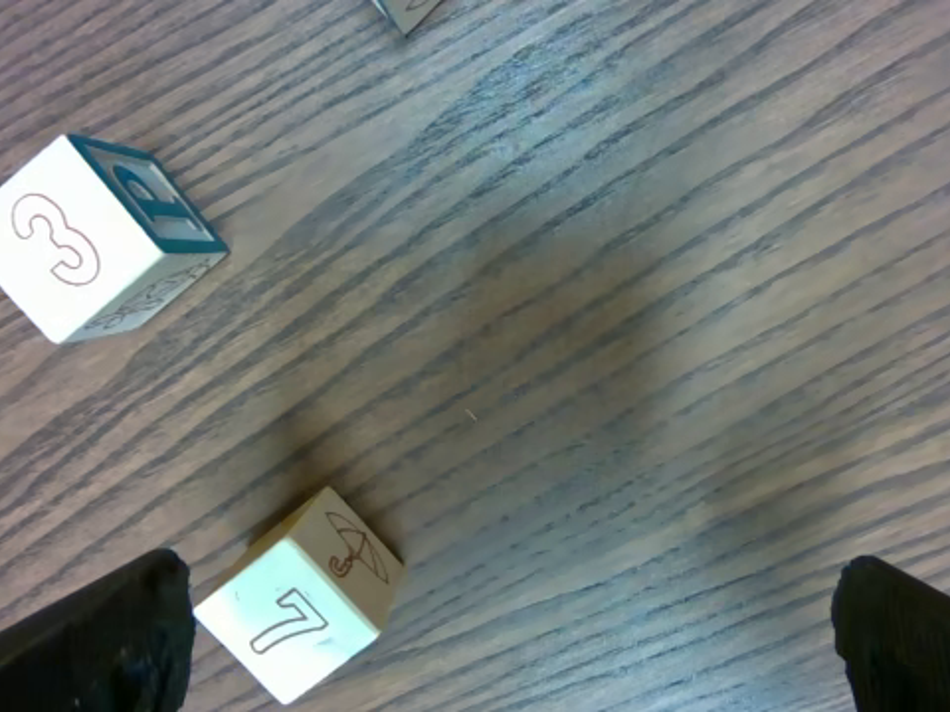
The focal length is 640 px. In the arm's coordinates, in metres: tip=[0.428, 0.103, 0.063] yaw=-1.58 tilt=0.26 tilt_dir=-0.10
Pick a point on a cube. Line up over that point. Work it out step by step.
Cube: pixel (92, 240)
Spot straight below the gripper: (522, 447)
Offset right in the picture ≈ -0.083 m
Offset up in the picture ≈ 0.050 m
Picture right, in the arm's axes = (cos(yaw), sin(yaw)) = (cos(-1.58), sin(-1.58)) = (-0.009, -1.000)
Picture up, in the arm's axes = (-sin(yaw), cos(yaw)) = (1.000, -0.009)
Move = offset right × picture right + offset up × picture up = -0.083 × (-0.009, -1.000) + 0.050 × (1.000, -0.009) = (0.051, 0.083) m
Goal = tip + move = (0.428, 0.103) + (0.051, 0.083) = (0.479, 0.186) m
Length of the move = √(0.051² + 0.083²) = 0.097 m
Already lined up (within 0.02 m)? 0.097 ≥ 0.02, so no
